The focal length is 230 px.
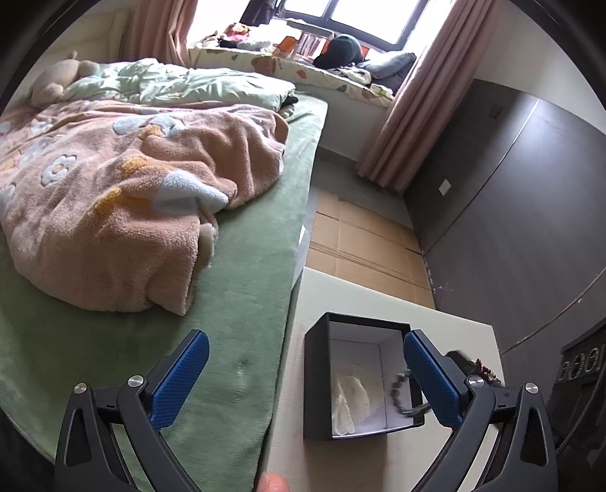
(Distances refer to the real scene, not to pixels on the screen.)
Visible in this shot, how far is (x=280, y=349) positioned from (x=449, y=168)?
147.0cm

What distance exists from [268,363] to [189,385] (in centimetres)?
14.6

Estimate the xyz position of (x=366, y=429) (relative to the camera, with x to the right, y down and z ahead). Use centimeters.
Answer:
(6.5, 17.4, 19.4)

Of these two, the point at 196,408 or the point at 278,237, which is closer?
the point at 196,408

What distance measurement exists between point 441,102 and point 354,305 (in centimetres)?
155.7

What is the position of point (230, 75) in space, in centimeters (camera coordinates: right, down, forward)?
(-26.3, -66.4, 59.5)

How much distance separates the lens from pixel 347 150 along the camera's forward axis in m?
1.557

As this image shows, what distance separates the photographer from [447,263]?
1028mm

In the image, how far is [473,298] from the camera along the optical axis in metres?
0.792

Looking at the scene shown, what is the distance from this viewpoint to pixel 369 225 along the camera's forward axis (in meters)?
1.268

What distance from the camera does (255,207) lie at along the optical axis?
1.174ft

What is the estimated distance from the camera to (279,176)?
0.436 m

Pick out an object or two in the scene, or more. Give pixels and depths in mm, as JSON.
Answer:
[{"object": "open black box", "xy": [316, 379], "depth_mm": 188}, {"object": "white table", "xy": [455, 329], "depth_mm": 336}]

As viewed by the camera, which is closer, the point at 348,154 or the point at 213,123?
the point at 213,123

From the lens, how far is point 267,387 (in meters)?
0.203

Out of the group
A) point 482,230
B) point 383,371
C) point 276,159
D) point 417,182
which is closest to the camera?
point 383,371

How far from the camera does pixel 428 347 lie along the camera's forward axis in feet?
0.284
